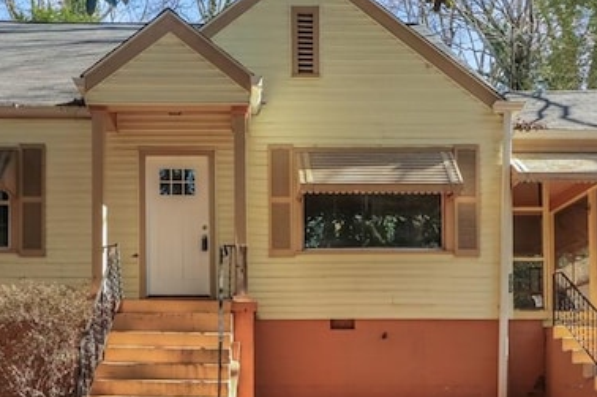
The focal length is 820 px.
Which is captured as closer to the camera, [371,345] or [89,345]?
[89,345]

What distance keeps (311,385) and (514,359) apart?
9.30 ft

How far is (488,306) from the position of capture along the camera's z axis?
11353mm

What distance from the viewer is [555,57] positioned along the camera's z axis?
2294 centimetres

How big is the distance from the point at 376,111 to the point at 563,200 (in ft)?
10.8

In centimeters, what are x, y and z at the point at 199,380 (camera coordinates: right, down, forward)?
(-111, 205, 921)

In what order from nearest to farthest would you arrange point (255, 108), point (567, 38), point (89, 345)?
point (89, 345) < point (255, 108) < point (567, 38)

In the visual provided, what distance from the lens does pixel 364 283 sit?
11245 mm

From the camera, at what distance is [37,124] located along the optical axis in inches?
437

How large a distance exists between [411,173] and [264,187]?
199cm

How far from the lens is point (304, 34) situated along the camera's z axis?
38.0 ft

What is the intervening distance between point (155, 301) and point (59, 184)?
2130 mm

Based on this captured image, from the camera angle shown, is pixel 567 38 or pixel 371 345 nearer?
pixel 371 345

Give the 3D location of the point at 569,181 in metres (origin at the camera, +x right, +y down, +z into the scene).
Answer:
(3.61, -0.23, 11.16)

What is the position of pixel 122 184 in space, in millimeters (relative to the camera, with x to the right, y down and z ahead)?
(-2440, -196, 11343)

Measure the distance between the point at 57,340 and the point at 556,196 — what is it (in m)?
7.60

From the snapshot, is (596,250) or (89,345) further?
(596,250)

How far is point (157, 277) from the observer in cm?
1144

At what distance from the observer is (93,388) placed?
894 cm

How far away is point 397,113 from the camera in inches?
453

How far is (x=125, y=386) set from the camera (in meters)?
8.96

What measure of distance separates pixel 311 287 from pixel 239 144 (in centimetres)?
221

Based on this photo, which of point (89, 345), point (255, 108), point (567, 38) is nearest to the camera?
point (89, 345)
